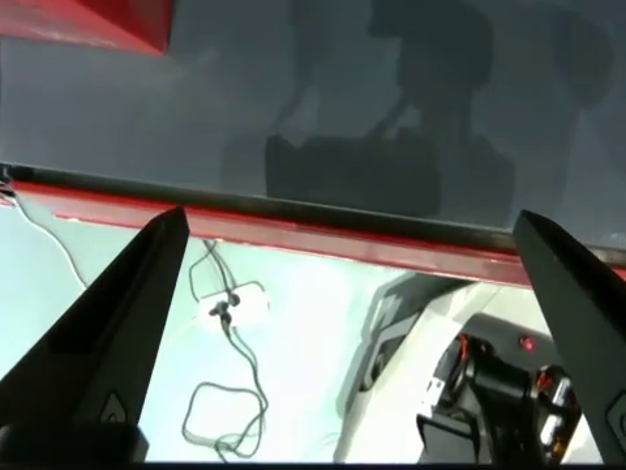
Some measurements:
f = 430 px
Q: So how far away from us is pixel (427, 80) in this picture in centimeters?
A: About 19.0 centimeters
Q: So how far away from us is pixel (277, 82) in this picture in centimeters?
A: About 19.8 centimeters
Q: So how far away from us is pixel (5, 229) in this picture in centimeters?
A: About 117.9 centimeters
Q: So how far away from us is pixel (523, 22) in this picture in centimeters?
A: About 18.3 centimeters
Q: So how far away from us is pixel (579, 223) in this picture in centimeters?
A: About 18.7 centimeters
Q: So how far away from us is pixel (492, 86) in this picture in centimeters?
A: About 18.7 centimeters
